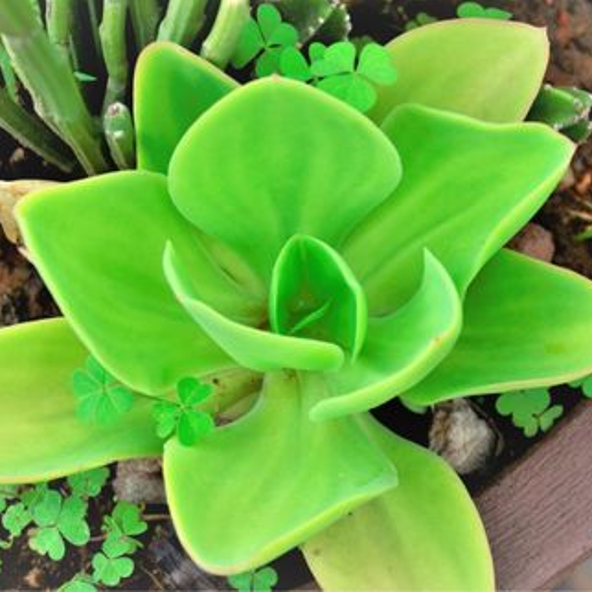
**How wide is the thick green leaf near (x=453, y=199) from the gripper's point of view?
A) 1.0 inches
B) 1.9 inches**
B) 1.9 inches

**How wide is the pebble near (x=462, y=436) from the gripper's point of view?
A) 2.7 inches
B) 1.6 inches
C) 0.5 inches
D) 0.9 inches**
D) 0.9 inches

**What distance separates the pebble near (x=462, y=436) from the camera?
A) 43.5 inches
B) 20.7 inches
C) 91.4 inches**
B) 20.7 inches

